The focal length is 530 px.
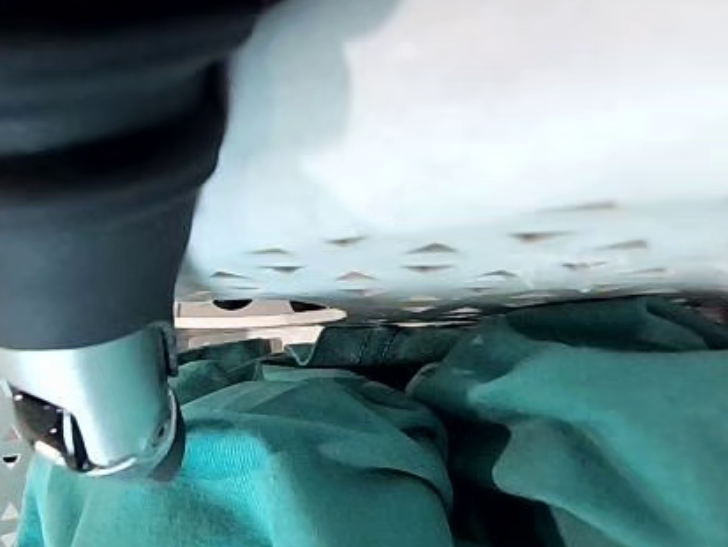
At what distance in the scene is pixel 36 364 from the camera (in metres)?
0.07

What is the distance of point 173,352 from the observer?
0.266ft

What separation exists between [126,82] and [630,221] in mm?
53

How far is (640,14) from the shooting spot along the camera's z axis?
0.143 feet

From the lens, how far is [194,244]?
2.91 inches

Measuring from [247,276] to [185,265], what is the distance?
11mm

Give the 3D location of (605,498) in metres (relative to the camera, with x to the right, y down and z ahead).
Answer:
(0.035, 0.033, 0.085)

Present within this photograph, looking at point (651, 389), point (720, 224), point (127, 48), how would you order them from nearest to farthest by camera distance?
point (127, 48), point (720, 224), point (651, 389)

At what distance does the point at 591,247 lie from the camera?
72mm

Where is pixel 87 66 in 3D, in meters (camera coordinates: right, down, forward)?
(-0.023, -0.017, 0.041)

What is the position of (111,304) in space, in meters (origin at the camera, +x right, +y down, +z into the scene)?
(-0.031, 0.004, 0.062)

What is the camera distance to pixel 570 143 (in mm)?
52

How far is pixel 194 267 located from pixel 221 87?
0.04m

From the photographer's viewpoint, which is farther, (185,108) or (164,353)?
(164,353)

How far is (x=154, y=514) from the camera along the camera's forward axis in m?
0.10

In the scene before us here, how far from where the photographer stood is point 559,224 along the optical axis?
0.210 feet

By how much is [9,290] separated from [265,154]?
0.03 meters

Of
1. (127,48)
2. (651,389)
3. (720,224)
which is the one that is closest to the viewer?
(127,48)

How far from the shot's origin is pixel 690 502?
0.260 feet

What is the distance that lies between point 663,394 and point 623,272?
1.9cm

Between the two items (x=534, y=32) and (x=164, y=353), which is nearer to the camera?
(x=534, y=32)

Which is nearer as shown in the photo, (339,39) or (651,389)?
(339,39)

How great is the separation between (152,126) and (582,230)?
0.162 feet
